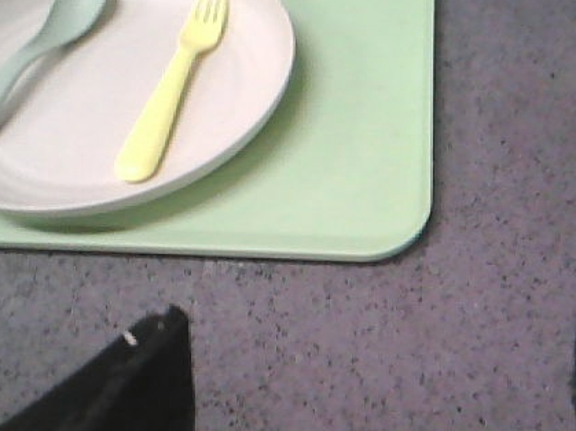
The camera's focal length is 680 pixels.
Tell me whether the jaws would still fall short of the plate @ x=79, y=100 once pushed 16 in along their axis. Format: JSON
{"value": false}
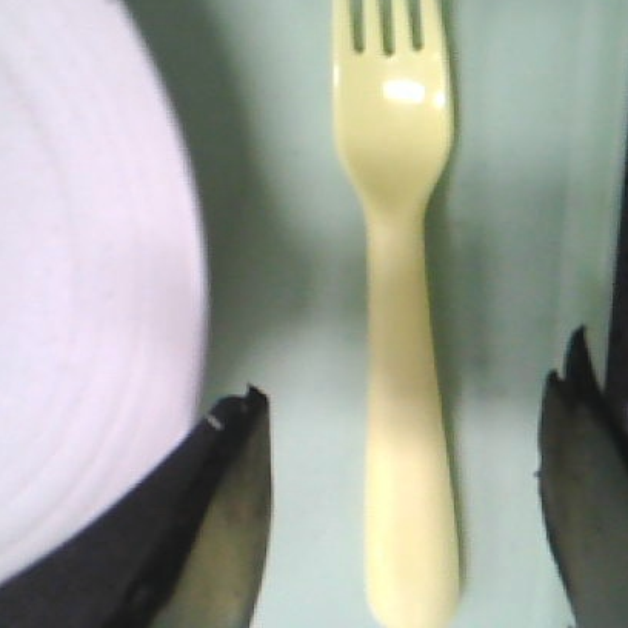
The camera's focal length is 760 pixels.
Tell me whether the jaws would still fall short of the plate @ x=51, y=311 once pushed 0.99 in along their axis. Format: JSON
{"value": true}
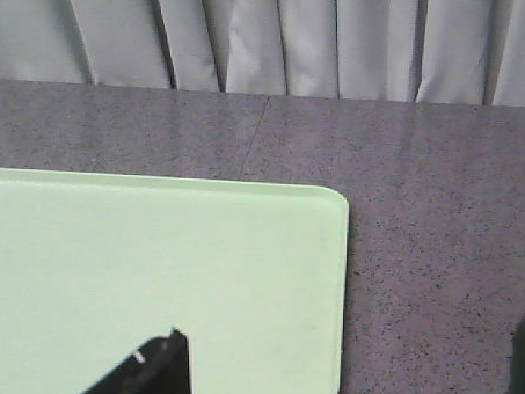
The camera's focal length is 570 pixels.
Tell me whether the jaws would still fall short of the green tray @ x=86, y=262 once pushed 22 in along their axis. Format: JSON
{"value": false}
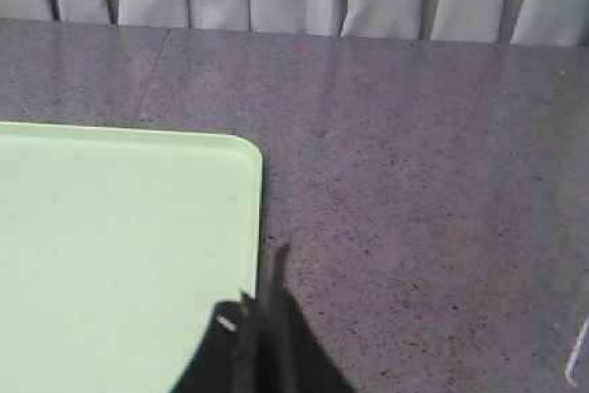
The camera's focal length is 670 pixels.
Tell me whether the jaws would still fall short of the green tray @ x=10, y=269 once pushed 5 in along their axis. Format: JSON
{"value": true}
